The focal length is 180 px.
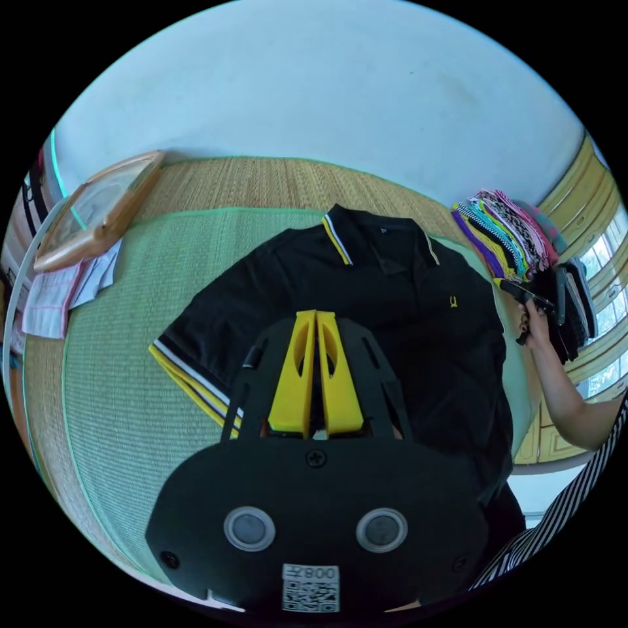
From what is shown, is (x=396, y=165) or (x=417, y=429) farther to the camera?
(x=396, y=165)

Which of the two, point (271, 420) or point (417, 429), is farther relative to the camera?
point (417, 429)

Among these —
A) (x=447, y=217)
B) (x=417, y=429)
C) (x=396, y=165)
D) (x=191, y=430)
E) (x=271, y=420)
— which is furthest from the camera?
(x=447, y=217)

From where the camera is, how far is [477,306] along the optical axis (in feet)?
1.212

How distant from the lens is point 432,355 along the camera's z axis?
0.271 meters

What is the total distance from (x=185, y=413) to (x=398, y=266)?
0.400 meters

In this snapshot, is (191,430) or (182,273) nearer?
(191,430)

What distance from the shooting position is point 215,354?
0.589 feet

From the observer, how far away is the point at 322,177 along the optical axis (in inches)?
15.62

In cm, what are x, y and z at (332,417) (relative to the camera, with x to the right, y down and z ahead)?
(0.5, 3.7, 6.4)

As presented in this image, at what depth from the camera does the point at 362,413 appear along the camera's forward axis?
0.215 ft

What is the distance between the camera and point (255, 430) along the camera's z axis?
58mm

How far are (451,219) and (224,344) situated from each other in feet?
2.907

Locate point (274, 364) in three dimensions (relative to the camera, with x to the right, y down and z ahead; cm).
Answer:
(-2.1, 2.1, 8.3)

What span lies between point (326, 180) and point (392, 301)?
362mm

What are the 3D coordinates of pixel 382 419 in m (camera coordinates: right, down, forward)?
(0.025, 0.038, 0.062)

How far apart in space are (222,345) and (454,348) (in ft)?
1.253

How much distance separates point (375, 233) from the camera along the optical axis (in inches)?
13.16

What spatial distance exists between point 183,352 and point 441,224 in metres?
0.771

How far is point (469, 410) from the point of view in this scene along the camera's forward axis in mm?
247

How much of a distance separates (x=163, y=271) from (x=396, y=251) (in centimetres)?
41.0

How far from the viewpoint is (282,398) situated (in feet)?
0.228

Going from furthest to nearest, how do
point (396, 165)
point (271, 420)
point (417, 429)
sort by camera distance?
point (396, 165) > point (417, 429) > point (271, 420)
